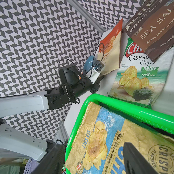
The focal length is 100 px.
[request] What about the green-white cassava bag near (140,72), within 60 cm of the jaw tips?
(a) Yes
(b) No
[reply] (a)
